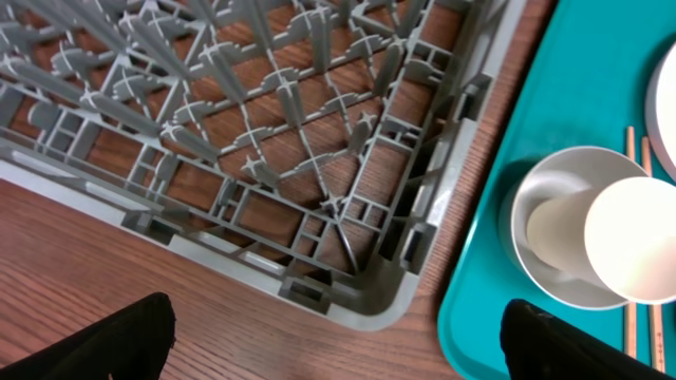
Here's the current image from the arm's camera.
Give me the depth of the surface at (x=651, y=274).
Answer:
20.7 cm.
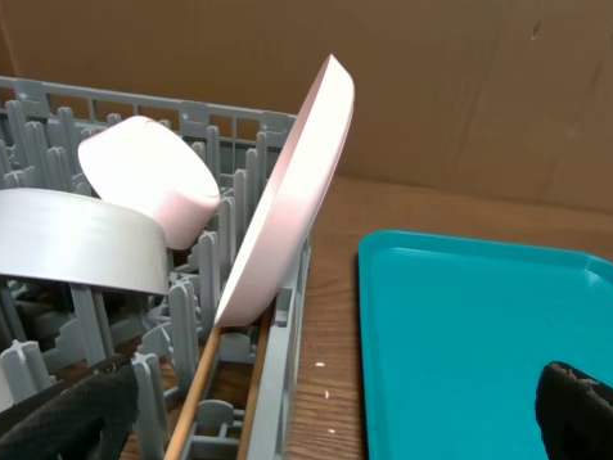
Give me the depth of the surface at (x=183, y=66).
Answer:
56.2 cm.
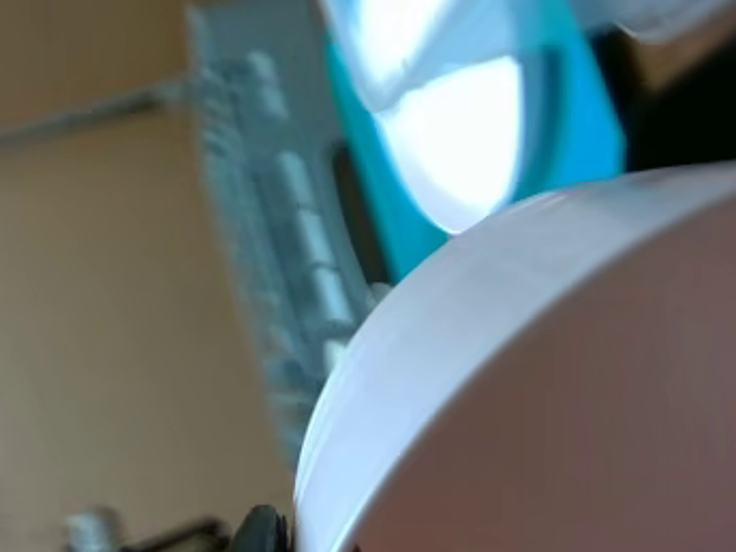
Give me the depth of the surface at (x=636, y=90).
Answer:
26.2 cm.
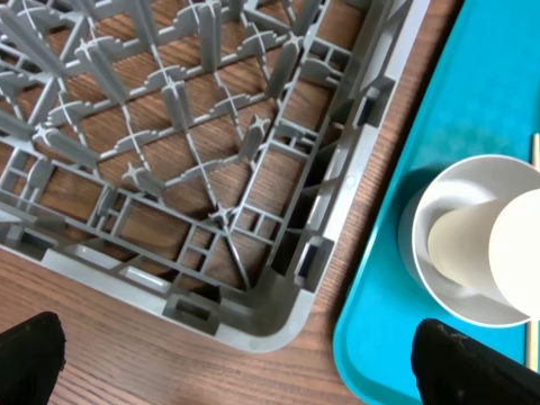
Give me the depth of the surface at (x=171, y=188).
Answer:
28.0 cm.
